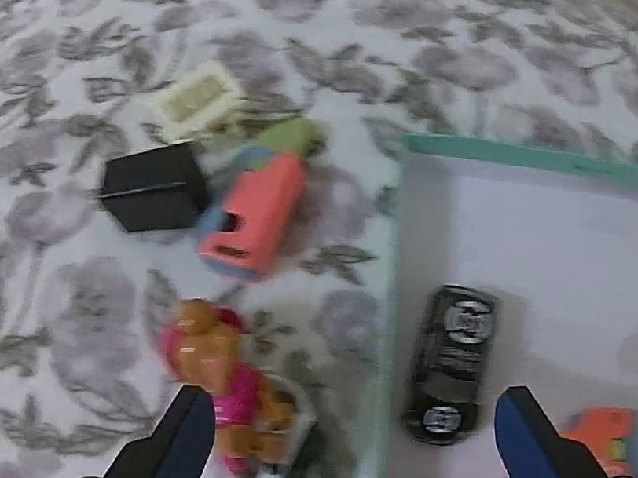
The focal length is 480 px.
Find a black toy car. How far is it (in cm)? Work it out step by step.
Pixel: (452, 357)
Edge pixels: (435, 446), (463, 287)
Size in the image = √((463 − 435)² + (446 − 287)²) = 161 px
Actual size ≈ 7.1 cm
Depth = focal length × actual size / size in the image = 480 × 7.1 / 161 = 21.2 cm
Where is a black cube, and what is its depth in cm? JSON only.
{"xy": [155, 195], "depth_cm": 22.2}
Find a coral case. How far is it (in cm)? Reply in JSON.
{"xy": [254, 217], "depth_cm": 23.6}
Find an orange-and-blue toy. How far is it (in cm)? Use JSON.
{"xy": [604, 431], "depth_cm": 19.1}
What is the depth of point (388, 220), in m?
0.260
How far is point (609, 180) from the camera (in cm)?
25.6
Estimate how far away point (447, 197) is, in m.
0.262
